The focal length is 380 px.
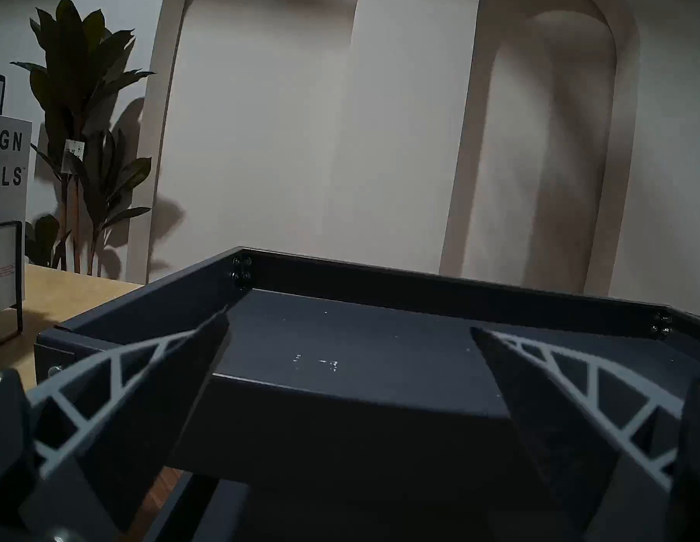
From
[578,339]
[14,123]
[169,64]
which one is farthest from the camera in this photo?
[169,64]

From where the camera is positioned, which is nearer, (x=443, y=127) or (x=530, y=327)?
(x=530, y=327)

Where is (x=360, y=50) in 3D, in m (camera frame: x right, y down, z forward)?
(0.038, -0.861, 1.366)

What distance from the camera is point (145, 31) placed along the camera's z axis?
1325 mm

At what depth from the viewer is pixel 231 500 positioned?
1.516ft

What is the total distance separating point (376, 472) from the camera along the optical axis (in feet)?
0.612

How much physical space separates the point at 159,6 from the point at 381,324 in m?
1.630

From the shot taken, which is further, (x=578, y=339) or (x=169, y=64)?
(x=169, y=64)

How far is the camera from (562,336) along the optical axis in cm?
50.6

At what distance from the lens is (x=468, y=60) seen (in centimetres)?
137.9

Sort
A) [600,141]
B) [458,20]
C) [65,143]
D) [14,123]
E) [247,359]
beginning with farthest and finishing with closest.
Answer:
[600,141], [458,20], [65,143], [14,123], [247,359]

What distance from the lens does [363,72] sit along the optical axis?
138.3cm

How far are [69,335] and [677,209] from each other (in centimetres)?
212.7

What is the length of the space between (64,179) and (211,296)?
137.9 centimetres

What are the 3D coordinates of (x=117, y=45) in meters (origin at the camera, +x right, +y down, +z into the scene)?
(-0.829, -0.781, 1.142)

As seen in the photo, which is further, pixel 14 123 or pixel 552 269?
pixel 552 269

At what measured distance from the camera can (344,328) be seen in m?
0.437

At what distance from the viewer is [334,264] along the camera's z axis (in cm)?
51.4

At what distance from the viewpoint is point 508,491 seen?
0.188m

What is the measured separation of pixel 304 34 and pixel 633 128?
59.74 inches

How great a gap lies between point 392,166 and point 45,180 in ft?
4.873

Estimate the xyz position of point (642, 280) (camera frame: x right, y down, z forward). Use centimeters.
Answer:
(132.2, 6.3, 155.4)

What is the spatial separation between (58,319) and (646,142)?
2060 mm
